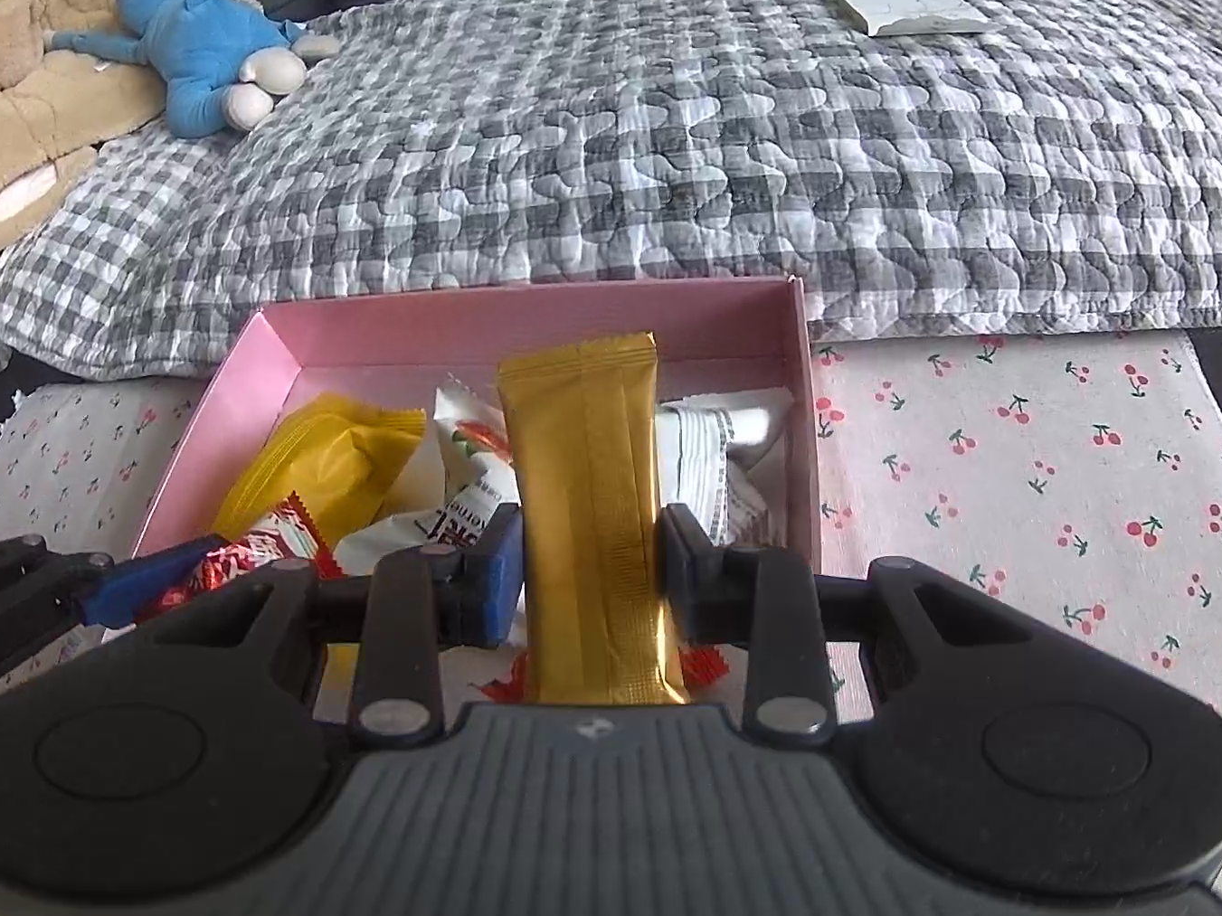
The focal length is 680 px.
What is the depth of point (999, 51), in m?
0.28
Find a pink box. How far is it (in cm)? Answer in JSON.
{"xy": [272, 356], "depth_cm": 30.7}
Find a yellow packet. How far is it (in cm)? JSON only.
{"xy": [317, 465], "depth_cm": 23.0}
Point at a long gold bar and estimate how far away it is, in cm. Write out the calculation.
Pixel: (593, 519)
Opposite edges: (526, 530), (655, 518)
Size in pixels = sqrt((655 - 526)^2 + (530 - 518)^2) = 130 px
Actual size: about 2.6 cm
Depth = focal length * actual size / size in pixels = 680 * 2.6 / 130 = 13.6 cm
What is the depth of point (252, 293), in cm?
33.9
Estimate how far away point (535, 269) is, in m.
0.30
